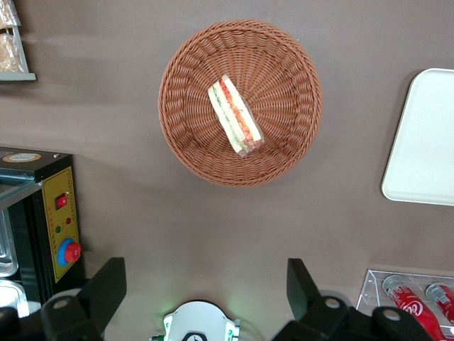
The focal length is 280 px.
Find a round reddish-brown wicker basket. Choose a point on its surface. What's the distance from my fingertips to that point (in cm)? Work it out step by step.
Where the fingertips would meet: at (208, 262), depth ≈ 16.3 cm
Round reddish-brown wicker basket: at (272, 71), depth ≈ 50.4 cm
Forward = object depth - fingertip depth = 50.4 - 16.3 = 34.1 cm
Right of the fingertips ≈ 9.1 cm
Down from the fingertips ≈ -24.1 cm
Total distance = sqrt(forward^2 + right^2 + down^2) = sqrt(34.1^2 + 9.1^2 + (-24.1)^2) = 42.7 cm
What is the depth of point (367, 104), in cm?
53.3
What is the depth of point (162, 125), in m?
0.51
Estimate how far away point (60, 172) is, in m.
0.56
